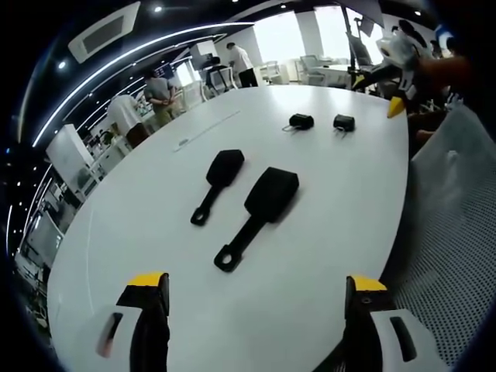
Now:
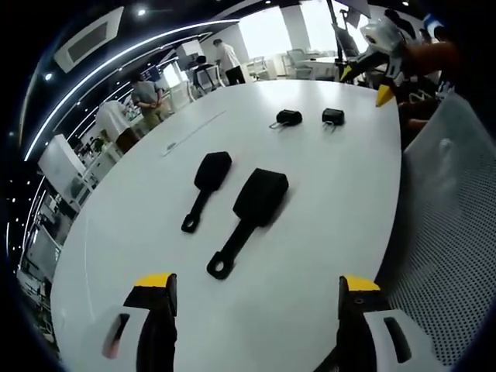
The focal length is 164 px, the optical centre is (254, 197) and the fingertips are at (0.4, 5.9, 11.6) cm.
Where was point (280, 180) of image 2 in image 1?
[292, 179]
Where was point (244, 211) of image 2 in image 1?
[254, 207]
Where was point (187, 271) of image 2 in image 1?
[193, 264]
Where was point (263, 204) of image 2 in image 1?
[273, 201]
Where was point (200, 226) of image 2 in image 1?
[210, 220]
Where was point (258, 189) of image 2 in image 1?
[270, 187]
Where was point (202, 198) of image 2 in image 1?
[213, 193]
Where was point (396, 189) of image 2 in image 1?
[402, 194]
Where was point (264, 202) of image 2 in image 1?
[276, 199]
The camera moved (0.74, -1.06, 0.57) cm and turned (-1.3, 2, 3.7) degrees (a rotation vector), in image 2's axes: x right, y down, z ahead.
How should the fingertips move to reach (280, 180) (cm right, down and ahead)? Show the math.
Match in image 1: (292, 179)
Lens distortion: small
Corrected for the turn = (292, 179) rotated by (1.3, -2, -3.7) degrees = (285, 173)
Parallax in y = 173 − 180 = -7 px, too small to triangulate
Depth by eye ≈ 21.5 cm
Right of the camera = (x − centre x) × depth / focal length = (280 − 254) × 21.5 / 164 = 3.4 cm
Down from the camera = (y − centre y) × depth / focal length = (180 − 197) × 21.5 / 164 = -2.2 cm
From the fingertips = (right, down, depth) − fingertips = (3.4, -2.2, 21.5) − (0.4, 5.9, 11.6) = (3.0, -8.1, 9.9) cm
Between the fingers? no
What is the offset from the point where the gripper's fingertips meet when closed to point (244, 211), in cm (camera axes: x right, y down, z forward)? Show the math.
Match in image 1: (254, 207)
Lens distortion: small
Corrected for the turn = (254, 207) rotated by (1.3, -2, -3.7) degrees = (249, 203)
Parallax in y = 203 − 211 = -8 px, too small to triangulate
Depth by eye ≈ 21.1 cm
Right of the camera = (x − centre x) × depth / focal length = (244 − 254) × 21.1 / 164 = -1.3 cm
Down from the camera = (y − centre y) × depth / focal length = (211 − 197) × 21.1 / 164 = 1.8 cm
From the fingertips = (right, down, depth) − fingertips = (-1.3, 1.8, 21.1) − (0.4, 5.9, 11.6) = (-1.7, -4.1, 9.5) cm
Between the fingers? no
